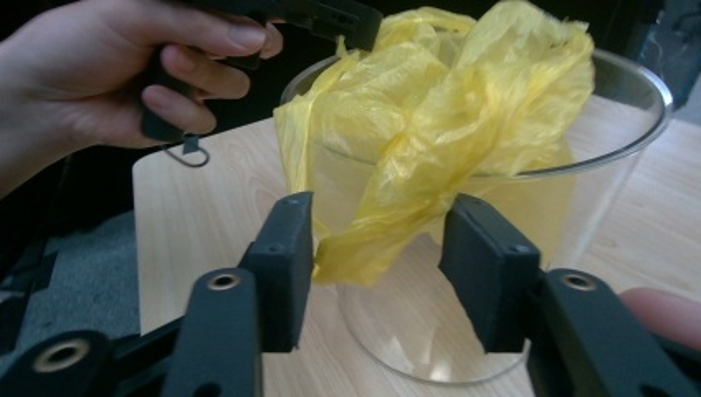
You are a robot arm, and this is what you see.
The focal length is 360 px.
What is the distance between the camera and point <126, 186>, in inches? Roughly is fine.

57

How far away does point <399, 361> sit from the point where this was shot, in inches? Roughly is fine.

8

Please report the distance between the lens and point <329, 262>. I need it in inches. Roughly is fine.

4

